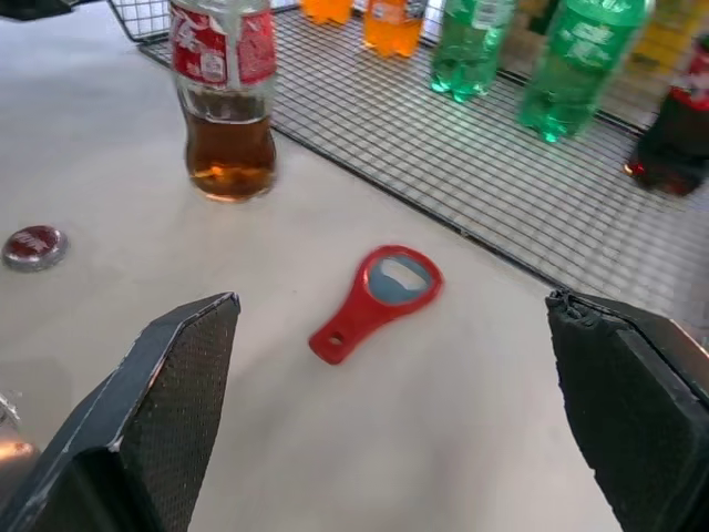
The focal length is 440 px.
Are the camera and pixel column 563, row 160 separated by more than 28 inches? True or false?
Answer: false
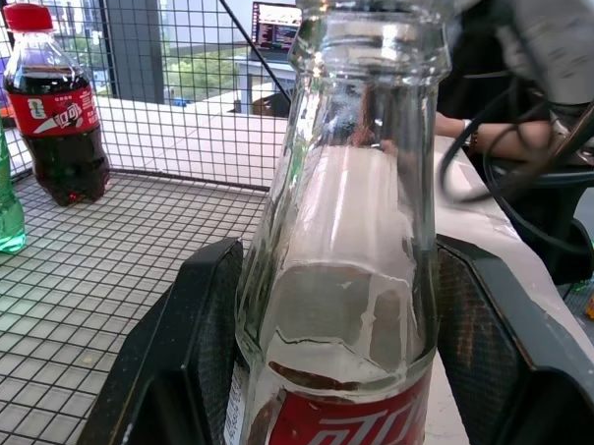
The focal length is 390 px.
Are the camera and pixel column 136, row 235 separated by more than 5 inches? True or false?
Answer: true
